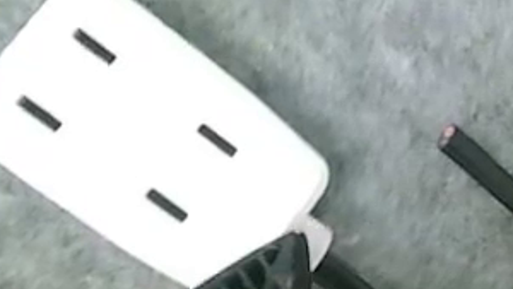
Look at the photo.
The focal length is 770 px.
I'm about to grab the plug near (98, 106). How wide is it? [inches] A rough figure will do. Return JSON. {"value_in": 1}
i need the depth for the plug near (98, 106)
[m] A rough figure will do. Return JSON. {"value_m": 0.11}
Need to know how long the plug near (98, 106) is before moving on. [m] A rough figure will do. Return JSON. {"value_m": 0.05}
